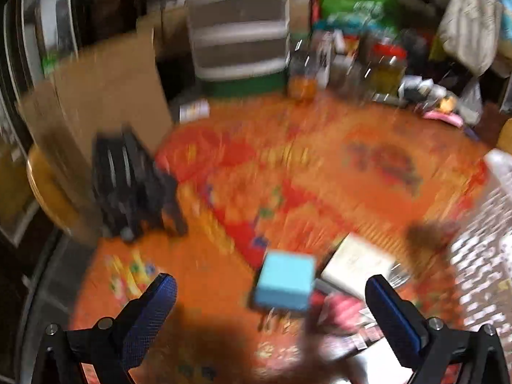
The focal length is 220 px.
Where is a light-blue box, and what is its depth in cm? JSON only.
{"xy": [286, 277], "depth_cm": 16.8}
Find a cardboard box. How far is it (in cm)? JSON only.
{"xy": [104, 90], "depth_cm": 19.1}
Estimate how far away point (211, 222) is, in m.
0.246
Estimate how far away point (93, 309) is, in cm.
16.8
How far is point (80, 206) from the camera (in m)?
0.261
